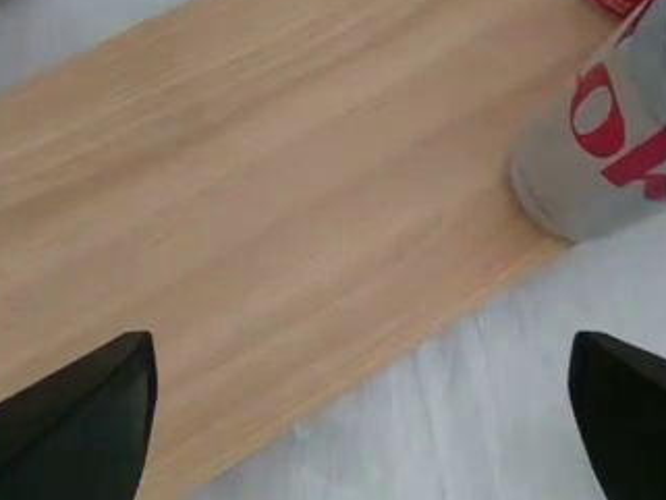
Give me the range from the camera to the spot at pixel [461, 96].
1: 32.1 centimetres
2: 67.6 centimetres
1
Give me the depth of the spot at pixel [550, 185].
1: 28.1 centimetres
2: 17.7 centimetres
1
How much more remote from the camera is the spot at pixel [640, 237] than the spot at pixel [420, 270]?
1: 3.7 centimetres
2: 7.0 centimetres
2
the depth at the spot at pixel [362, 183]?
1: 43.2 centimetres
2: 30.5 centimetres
2
